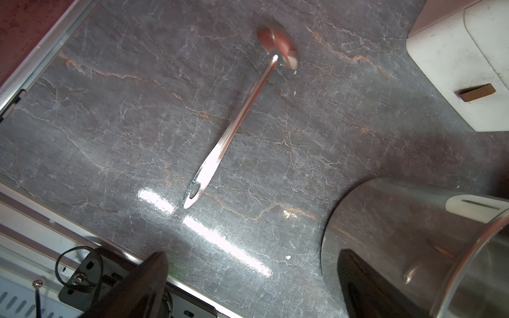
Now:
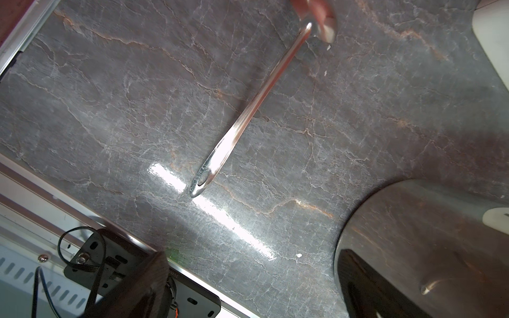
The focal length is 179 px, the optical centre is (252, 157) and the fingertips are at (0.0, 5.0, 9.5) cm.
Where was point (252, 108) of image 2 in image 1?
[234, 125]
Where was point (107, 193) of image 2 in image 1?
[104, 212]
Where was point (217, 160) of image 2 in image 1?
[206, 174]
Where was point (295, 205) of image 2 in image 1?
[280, 209]
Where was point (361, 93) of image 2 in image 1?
[326, 107]
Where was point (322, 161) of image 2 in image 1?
[300, 167]
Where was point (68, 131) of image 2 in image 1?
[67, 157]
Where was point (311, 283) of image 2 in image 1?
[302, 284]
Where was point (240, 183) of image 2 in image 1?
[228, 193]
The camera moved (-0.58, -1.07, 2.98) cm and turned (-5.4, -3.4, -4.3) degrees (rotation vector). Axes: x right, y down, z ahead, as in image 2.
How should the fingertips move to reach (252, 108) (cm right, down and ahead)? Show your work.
Match in image 1: (234, 125)
Lens distortion: small
Corrected for the turn = (234, 125) rotated by (5.4, 3.4, 4.3) degrees = (248, 107)
Parallax in x = 248 − 252 = -4 px, too small to triangulate
Depth ≈ 22.5 cm
Right of the camera ≈ 0.0 cm
Down from the camera ≈ -5.9 cm
Offset = (right, down, depth) − fingertips = (0.0, -5.9, 22.5) − (0.0, 5.0, 9.5) = (0.0, -10.9, 13.0) cm
Between the fingers? no
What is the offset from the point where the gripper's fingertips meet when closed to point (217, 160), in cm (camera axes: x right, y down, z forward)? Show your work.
Match in image 1: (206, 174)
Lens distortion: small
Corrected for the turn = (206, 174) rotated by (5.4, 3.4, 4.3) degrees = (217, 154)
Parallax in y = 154 − 160 = -6 px, too small to triangulate
Depth ≈ 23.0 cm
Right of the camera = (x − centre x) × depth ÷ focal length = (217 − 252) × 23.0 ÷ 179 = -4.5 cm
Down from the camera = (y − centre y) × depth ÷ focal length = (160 − 157) × 23.0 ÷ 179 = 0.4 cm
Offset = (right, down, depth) − fingertips = (-4.5, 0.4, 23.0) − (0.0, 5.0, 9.5) = (-4.5, -4.6, 13.5) cm
Between the fingers? no
